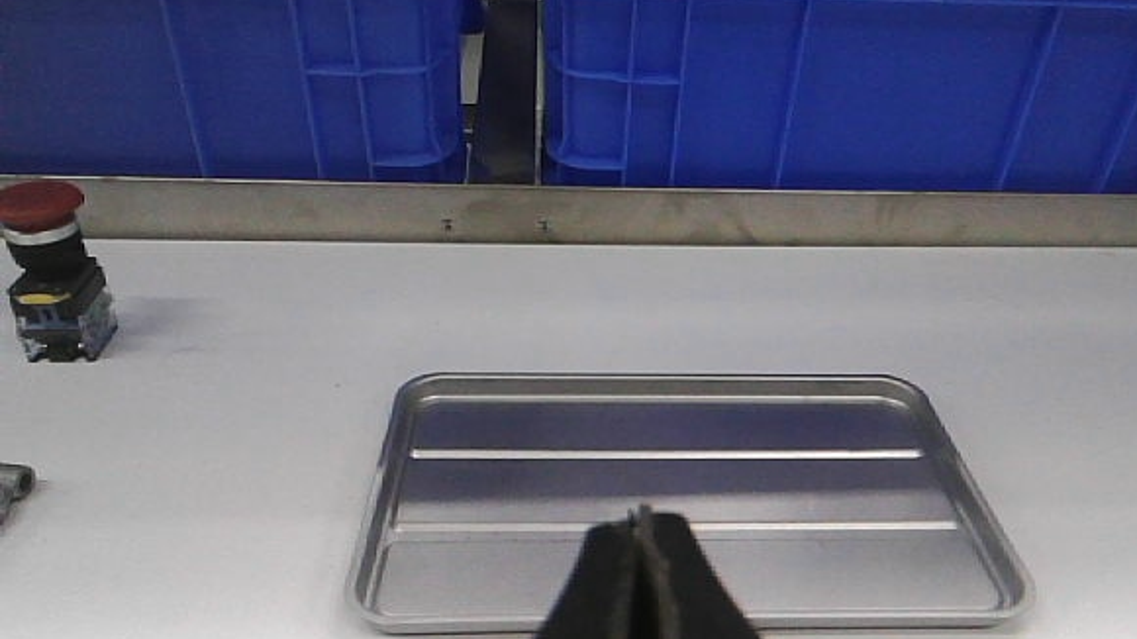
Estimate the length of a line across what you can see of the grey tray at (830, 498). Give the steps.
Physical span ≈ 23.7 cm
Opposite edges: (369, 503), (985, 503)
Span in pixels = 985 - 369 = 616 px
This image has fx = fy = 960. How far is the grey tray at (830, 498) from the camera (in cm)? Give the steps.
Distance = focal length × physical span / span in pixels = 960 × 23.7 / 616 = 36.9 cm
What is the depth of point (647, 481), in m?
0.39
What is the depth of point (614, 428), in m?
0.42
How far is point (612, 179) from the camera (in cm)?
57.7
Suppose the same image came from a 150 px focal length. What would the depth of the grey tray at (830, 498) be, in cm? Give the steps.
Distance = focal length × physical span / span in pixels = 150 × 23.7 / 616 = 5.8 cm
